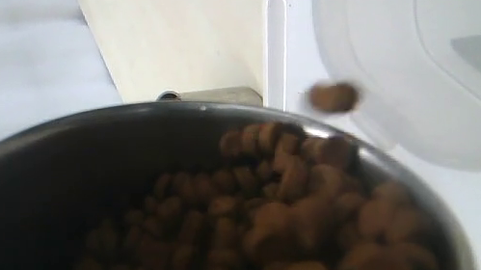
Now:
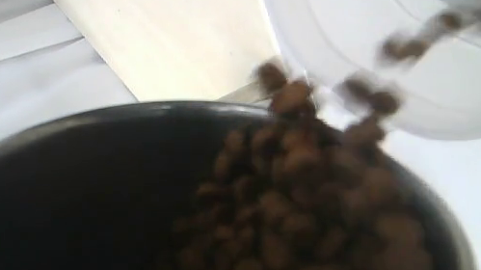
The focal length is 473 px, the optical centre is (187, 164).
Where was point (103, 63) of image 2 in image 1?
[85, 24]
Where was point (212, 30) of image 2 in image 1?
[206, 25]
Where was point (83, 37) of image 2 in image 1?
out of view
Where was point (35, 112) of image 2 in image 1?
[0, 49]
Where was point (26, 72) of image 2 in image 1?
[3, 7]
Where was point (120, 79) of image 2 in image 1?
[97, 45]
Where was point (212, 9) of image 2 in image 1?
[213, 4]
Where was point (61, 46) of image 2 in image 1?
out of view
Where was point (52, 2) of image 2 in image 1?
out of view
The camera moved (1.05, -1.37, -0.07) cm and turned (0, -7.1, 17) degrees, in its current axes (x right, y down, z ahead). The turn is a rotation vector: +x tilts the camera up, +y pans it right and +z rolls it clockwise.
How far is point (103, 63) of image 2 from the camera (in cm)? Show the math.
In image 1: (85, 24)
Lens distortion: small
Corrected for the turn = (85, 24) rotated by (0, 7.1, -17) degrees = (109, 54)
Disparity in y = 54 - 63 = -9 px, too small to triangulate
Depth by eye ≈ 76.7 cm
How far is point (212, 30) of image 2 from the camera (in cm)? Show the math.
In image 1: (206, 25)
Lens distortion: small
Corrected for the turn = (206, 25) rotated by (0, 7.1, -17) degrees = (222, 16)
Disparity in y = 16 - 30 = -14 px
Pixels from centre = 16 - 164 = -148 px
Depth = (focal length · move down - pixels from centre · move ahead) / disparity = (473 · (-1.37) - (-148) · (-0.07)) / (-14) = (-648.01 - 10.36) / (-14) = -658.37 / (-14) = 47.0 cm
